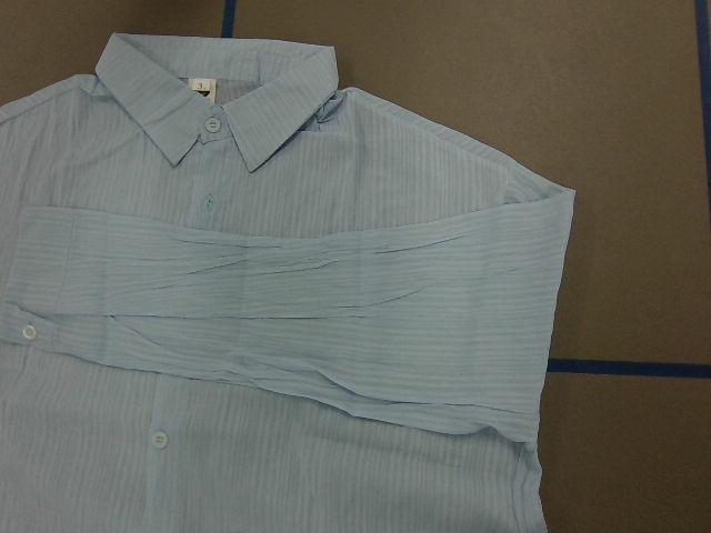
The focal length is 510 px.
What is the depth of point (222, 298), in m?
0.41
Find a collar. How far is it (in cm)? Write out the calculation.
Position in the image: (141, 69)
Opposite edges: (115, 99), (317, 108)
Apparent size = √((317 − 115)² + (108 − 99)²) = 202 px
Physical size ≈ 17.8 cm
Distance from the camera = focal length × physical size / apparent size = 510 × 17.8 / 202 = 44.9 cm
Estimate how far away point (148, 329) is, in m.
0.41
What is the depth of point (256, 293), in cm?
40.6
